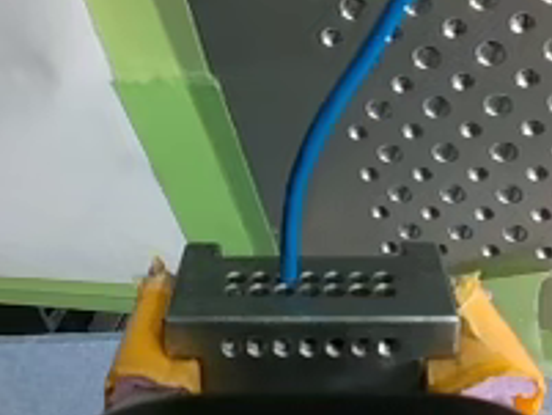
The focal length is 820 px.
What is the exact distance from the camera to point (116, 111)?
329 mm

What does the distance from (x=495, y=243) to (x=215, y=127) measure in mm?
117

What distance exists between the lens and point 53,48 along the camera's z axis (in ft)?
1.034

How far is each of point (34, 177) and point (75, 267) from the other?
0.213 ft

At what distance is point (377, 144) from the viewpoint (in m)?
0.300

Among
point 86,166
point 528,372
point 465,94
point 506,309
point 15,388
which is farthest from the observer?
point 15,388

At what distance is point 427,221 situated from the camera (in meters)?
0.321

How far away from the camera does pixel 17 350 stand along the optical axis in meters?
0.454

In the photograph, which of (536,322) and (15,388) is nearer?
(536,322)

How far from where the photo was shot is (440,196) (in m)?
0.310

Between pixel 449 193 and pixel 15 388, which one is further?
pixel 15 388

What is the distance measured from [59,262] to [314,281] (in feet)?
1.083

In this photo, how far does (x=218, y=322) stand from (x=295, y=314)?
0.42 inches

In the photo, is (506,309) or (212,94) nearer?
(212,94)

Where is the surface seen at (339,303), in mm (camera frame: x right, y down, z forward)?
(9, 13, 114)

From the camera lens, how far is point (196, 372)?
0.381 feet

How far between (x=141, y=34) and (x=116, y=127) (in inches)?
2.07

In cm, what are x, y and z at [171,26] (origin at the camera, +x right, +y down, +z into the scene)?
(-3.7, -6.4, 28.9)

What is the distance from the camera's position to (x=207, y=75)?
301mm

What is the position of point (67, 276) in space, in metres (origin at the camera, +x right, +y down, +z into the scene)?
(-0.108, 0.036, 0.434)

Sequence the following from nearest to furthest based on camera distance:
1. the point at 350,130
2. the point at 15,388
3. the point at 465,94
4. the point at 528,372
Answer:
the point at 528,372 → the point at 465,94 → the point at 350,130 → the point at 15,388

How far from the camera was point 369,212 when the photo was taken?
12.90 inches

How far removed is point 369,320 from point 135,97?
0.227 metres
